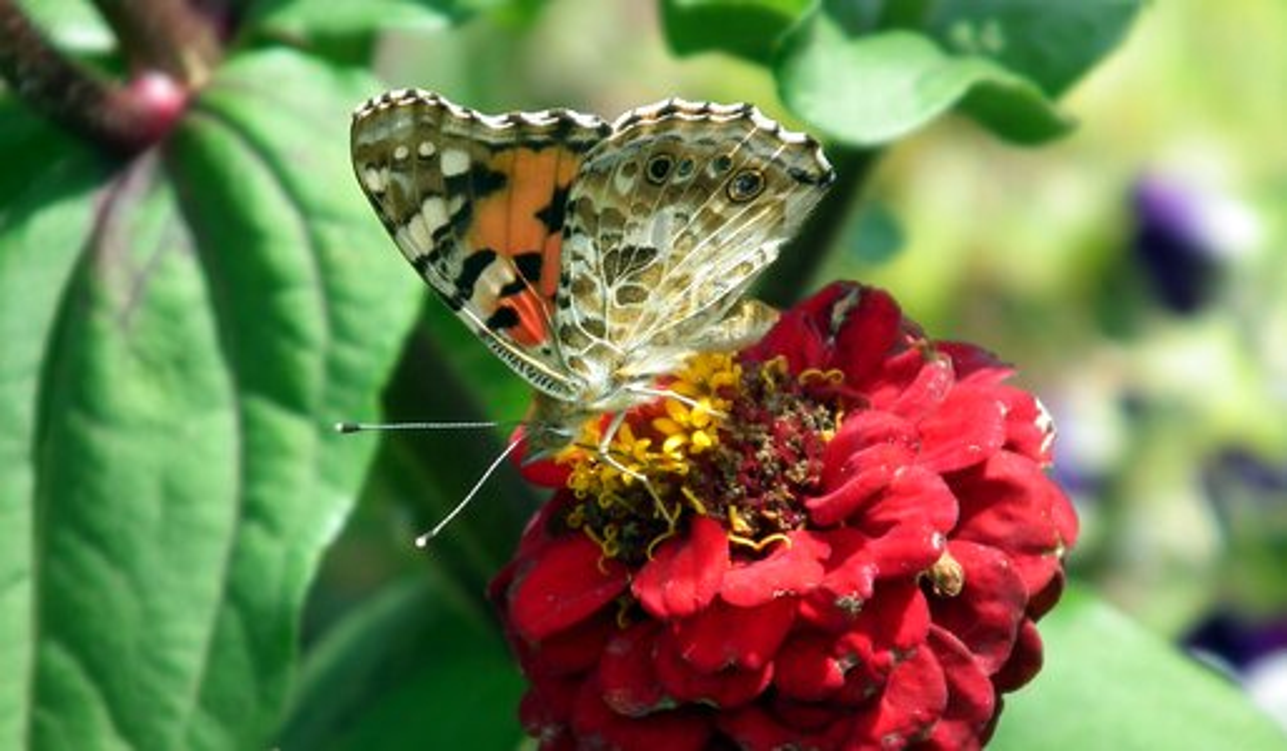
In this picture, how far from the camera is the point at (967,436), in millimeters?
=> 266 mm
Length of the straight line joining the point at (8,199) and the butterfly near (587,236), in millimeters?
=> 69 mm
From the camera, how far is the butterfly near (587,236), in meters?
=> 0.289 m
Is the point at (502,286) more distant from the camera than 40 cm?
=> no
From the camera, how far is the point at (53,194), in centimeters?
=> 32.4 cm
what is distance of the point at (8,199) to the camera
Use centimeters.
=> 32.9 cm
